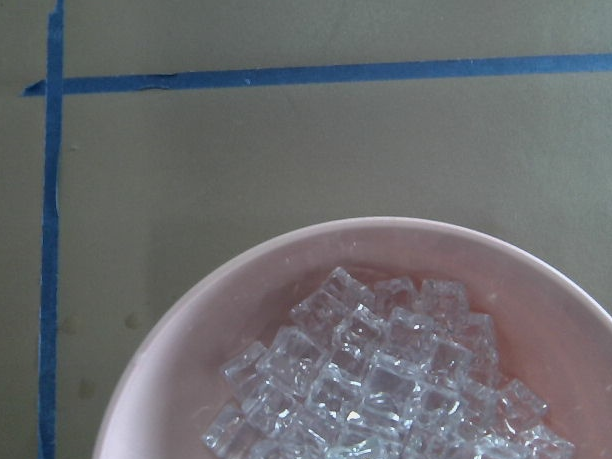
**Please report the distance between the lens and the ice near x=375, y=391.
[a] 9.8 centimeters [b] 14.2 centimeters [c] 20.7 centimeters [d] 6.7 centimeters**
c

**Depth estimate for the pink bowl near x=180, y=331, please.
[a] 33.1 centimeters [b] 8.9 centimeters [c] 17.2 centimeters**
c

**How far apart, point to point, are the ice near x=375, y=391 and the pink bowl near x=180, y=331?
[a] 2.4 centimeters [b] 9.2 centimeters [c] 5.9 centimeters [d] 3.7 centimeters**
b

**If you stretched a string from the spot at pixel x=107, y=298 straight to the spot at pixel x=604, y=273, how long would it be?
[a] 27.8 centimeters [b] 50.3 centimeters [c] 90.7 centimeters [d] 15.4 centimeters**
a

